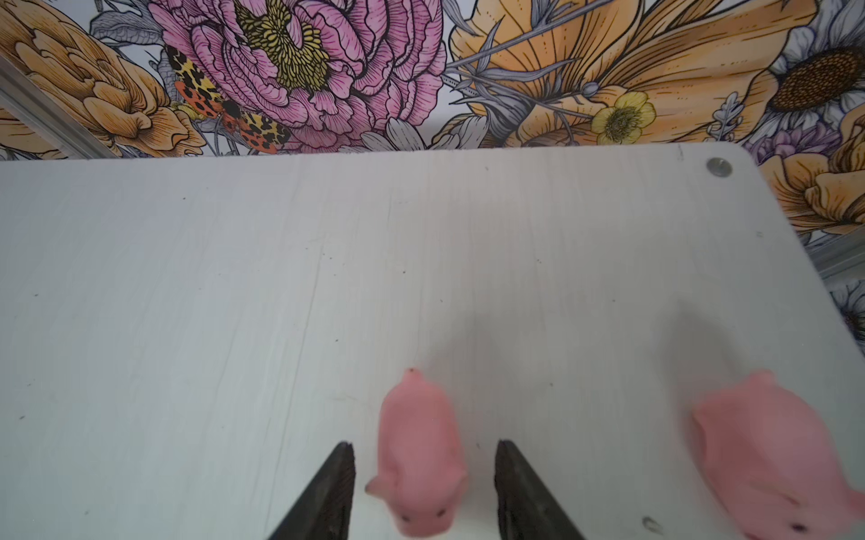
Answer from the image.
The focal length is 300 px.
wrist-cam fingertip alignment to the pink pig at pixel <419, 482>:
Left: 0.0 cm, down: 0.5 cm.
